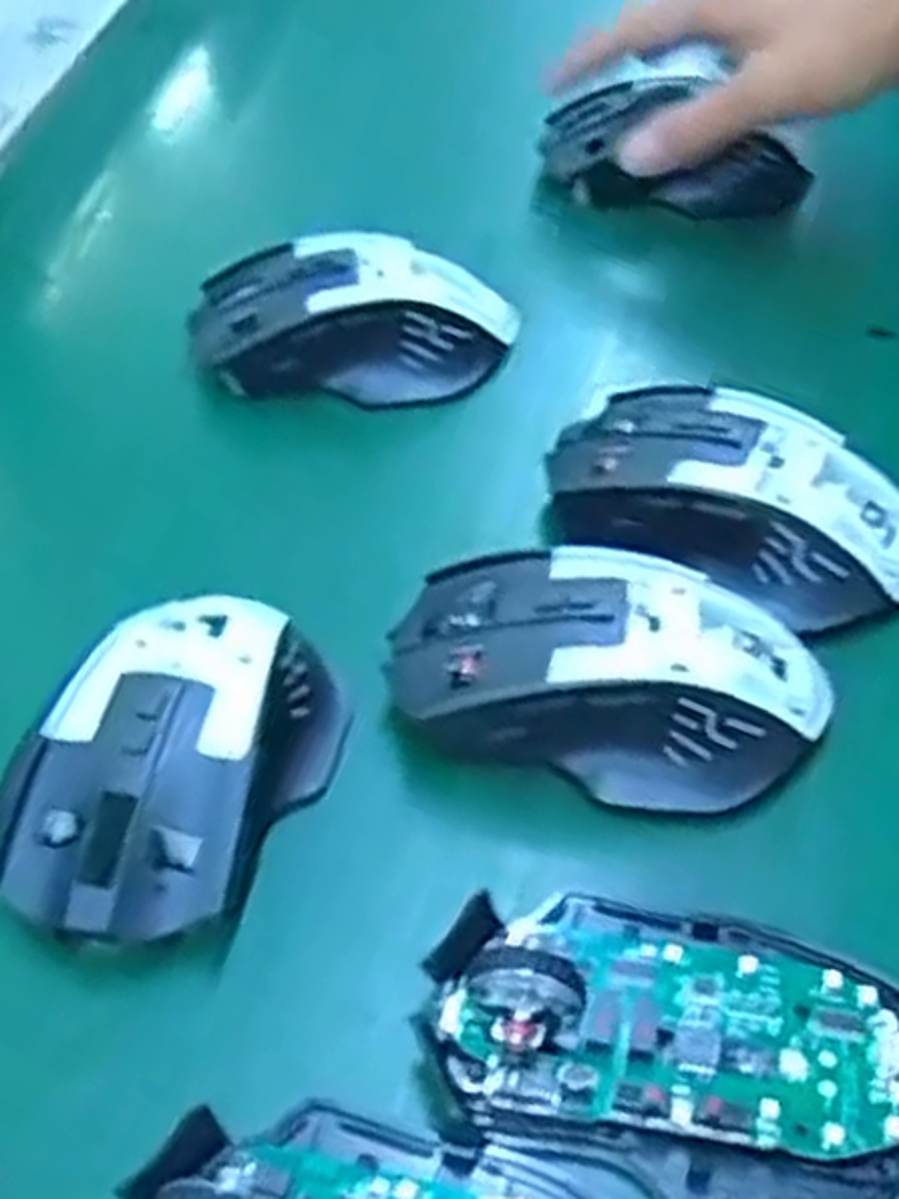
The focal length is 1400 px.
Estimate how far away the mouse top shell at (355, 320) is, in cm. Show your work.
Opposite edges: (188, 320), (521, 320)
True size ≈ 12.0 cm
Size in pixels = 521 − 188 = 333 px
Distance from the camera = focal length × true size ÷ size in pixels = 1400 × 12.0 ÷ 333 = 50.5 cm
